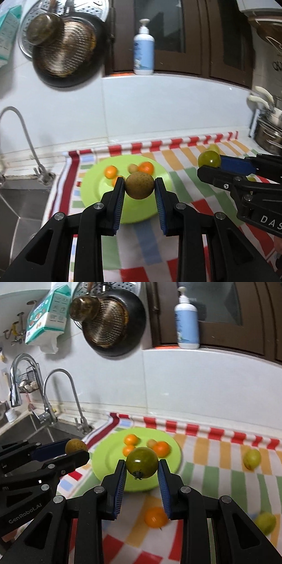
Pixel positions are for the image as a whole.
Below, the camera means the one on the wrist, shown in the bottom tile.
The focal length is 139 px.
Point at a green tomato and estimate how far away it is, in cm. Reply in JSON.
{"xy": [142, 462], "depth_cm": 11.0}
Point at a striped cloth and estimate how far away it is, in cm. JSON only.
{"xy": [218, 474], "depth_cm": 27.3}
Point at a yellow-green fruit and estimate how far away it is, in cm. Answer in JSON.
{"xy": [252, 459], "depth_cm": 24.8}
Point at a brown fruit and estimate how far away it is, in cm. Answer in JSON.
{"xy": [75, 446], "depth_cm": 14.6}
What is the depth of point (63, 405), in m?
0.653
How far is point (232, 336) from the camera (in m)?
0.274
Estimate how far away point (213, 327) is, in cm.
28.7
